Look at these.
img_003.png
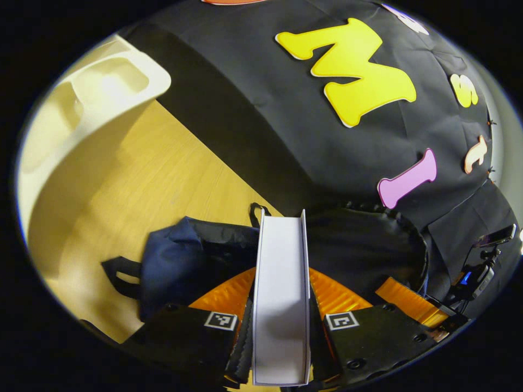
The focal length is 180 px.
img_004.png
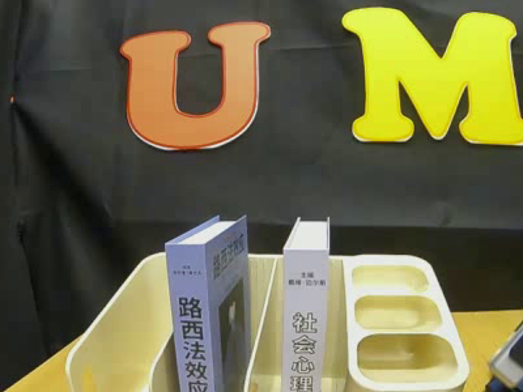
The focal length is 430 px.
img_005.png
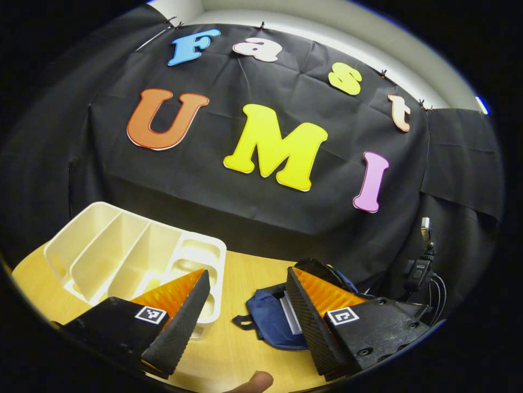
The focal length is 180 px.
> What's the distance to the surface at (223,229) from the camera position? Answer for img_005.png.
Roughly 63.8 cm.
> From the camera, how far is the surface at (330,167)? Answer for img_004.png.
Depth: 71.0 cm.
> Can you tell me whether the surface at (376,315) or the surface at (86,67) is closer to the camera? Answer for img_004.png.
The surface at (376,315) is in front.
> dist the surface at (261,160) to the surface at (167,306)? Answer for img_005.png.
Around 59.2 cm, point to point.
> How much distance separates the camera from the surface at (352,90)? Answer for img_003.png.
Estimated at 30.9 cm.
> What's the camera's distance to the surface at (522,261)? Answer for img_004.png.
Estimated at 64.6 cm.
